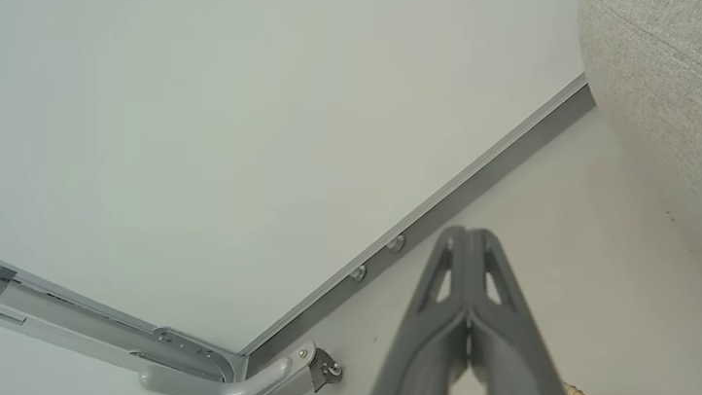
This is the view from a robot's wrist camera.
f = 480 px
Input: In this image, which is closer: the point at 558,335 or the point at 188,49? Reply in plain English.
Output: The point at 558,335 and the point at 188,49 differ in depth, and the closer of them is the point at 558,335.
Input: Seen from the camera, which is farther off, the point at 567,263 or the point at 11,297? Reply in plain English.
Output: Between the point at 567,263 and the point at 11,297, the more distant from the lens is the point at 11,297.
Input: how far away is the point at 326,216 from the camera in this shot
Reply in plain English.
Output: Seen from the camera, the point at 326,216 lies at a depth of 853mm.
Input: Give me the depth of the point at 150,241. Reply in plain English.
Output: From the look of it, the point at 150,241 is 878mm from the camera.
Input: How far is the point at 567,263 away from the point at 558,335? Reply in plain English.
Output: Going straight from the point at 567,263 to the point at 558,335 covers 107mm.
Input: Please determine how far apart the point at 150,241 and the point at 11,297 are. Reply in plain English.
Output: A straight line from the point at 150,241 to the point at 11,297 would be 233mm long.
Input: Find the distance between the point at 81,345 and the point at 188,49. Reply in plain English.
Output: The vector from the point at 81,345 to the point at 188,49 has a length of 522mm.
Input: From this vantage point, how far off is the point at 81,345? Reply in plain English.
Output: The distance from the camera to the point at 81,345 is 856mm.
